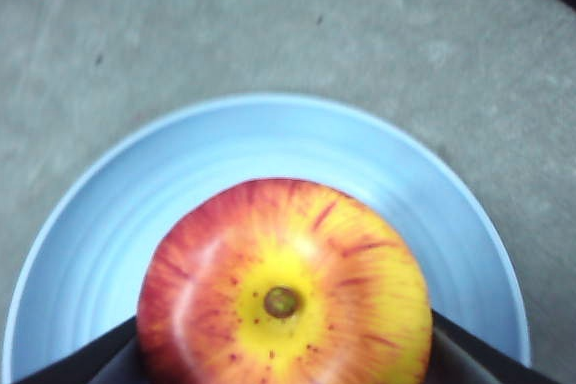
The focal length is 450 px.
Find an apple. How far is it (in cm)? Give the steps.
Location: (285, 321)
Opposite edges: (139, 335), (428, 305)
Apparent span = √((428 − 139)² + (335 − 305)²) = 291 px
Real span ≈ 6.5 cm
Depth = focal length × real span ÷ apparent span = 450 × 6.5 ÷ 291 = 10.1 cm
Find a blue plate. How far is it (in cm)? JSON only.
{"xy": [89, 256], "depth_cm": 21.1}
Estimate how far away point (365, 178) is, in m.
0.218
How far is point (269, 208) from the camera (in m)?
0.101
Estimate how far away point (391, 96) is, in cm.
23.4
